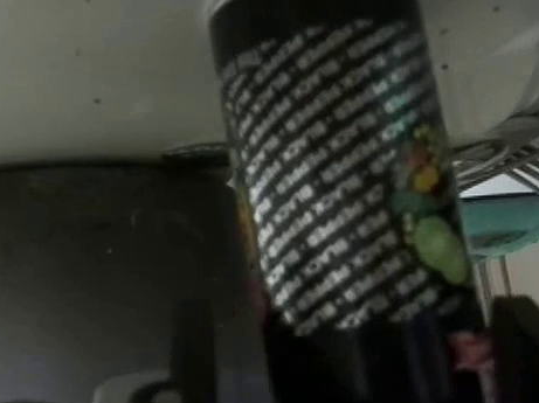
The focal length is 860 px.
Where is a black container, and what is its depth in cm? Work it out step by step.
Position in the image: (374, 325)
Edge pixels: (251, 245), (458, 206)
Apparent span = √((458 - 251)² + (245 - 206)²) = 211 px
True span ≈ 3.7 cm
Depth = focal length · true span / apparent span = 860 · 3.7 / 211 = 15.1 cm
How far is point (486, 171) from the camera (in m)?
0.339
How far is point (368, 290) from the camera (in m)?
0.143
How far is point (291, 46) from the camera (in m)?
0.149
